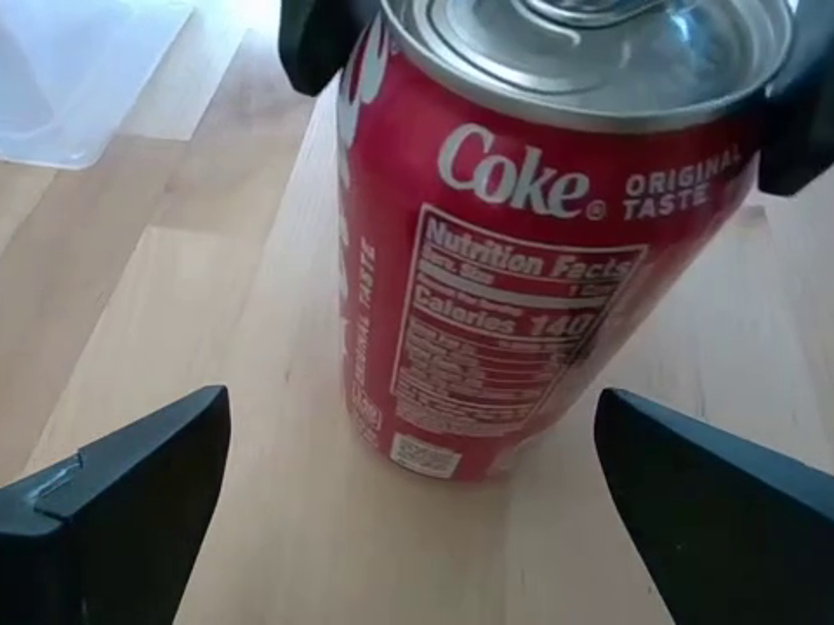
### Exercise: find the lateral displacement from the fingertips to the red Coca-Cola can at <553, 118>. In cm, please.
About 1.6 cm to the right.

